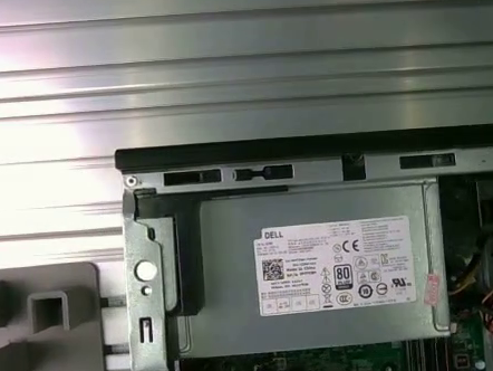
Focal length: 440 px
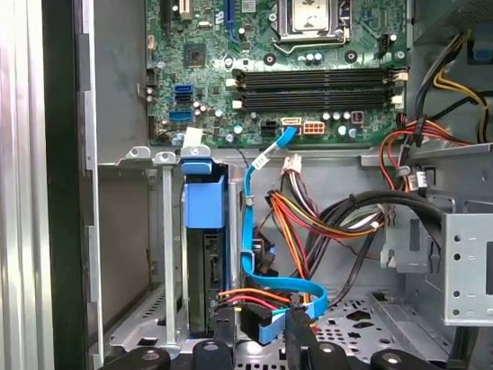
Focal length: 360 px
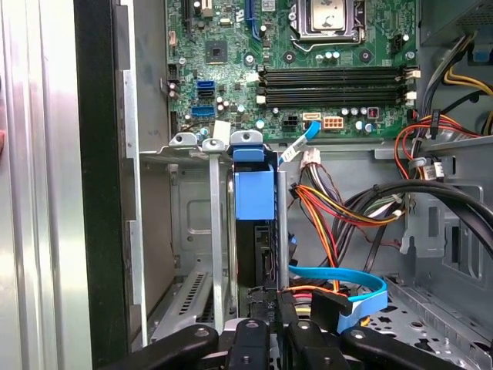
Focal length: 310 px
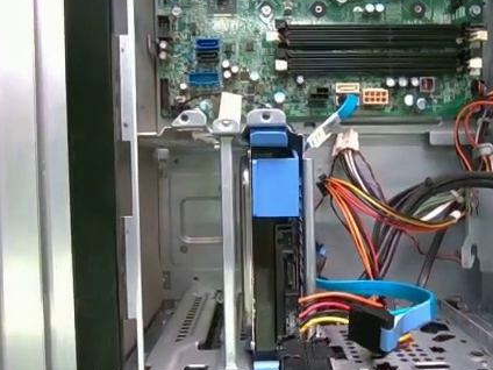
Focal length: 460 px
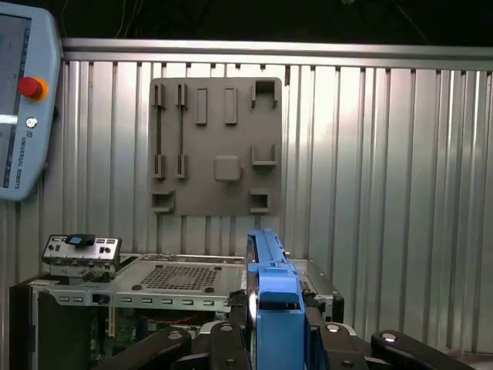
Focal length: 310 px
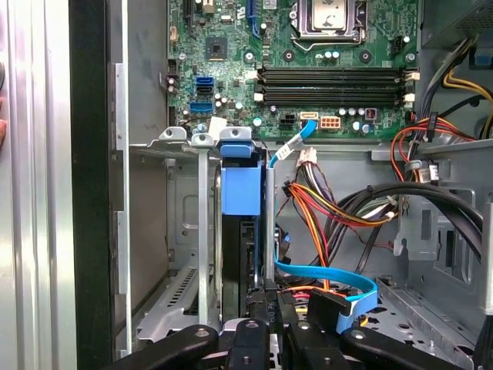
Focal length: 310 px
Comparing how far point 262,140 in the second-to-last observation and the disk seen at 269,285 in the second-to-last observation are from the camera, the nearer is the disk seen at 269,285 in the second-to-last observation.
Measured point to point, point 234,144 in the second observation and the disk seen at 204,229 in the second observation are 15.3 cm apart.
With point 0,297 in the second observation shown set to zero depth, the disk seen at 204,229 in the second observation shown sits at -17.4 cm.
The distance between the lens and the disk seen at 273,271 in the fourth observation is 21.6 cm.
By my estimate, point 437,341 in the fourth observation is 29.6 cm from the camera.
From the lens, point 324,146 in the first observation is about 20.9 cm away.
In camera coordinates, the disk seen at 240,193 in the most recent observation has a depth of 17.0 cm.
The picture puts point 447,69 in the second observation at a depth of 33.8 cm.
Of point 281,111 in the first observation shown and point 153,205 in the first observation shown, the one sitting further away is point 281,111 in the first observation shown.
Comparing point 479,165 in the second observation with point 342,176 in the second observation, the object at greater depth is point 342,176 in the second observation.
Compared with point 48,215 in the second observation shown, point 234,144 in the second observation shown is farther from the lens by 15.3 cm.
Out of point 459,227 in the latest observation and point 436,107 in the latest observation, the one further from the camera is point 436,107 in the latest observation.
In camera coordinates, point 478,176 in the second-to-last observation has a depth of 48.3 cm.
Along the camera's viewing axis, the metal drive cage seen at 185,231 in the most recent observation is 33.0 cm out.
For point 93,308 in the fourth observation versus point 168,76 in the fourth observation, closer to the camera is point 93,308 in the fourth observation.
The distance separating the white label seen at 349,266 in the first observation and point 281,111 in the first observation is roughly 20.1 cm.
